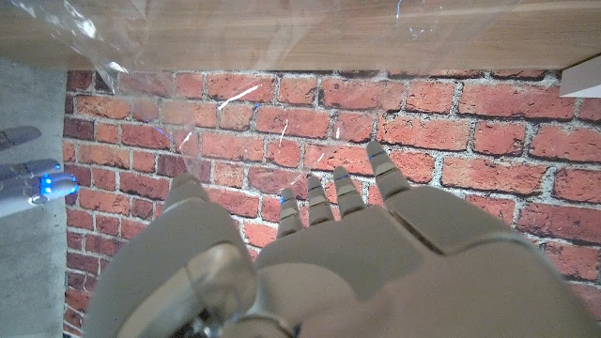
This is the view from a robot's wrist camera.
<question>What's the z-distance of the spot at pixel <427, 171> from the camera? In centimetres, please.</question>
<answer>44.9</answer>
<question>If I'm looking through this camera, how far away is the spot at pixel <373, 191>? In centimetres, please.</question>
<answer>47.9</answer>
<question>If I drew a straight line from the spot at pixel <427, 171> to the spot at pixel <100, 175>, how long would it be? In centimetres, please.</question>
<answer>93.5</answer>
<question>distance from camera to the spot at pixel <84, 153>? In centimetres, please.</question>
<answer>67.6</answer>
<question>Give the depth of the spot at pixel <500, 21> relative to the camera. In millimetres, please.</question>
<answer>270</answer>
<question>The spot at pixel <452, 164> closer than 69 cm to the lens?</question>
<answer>yes</answer>
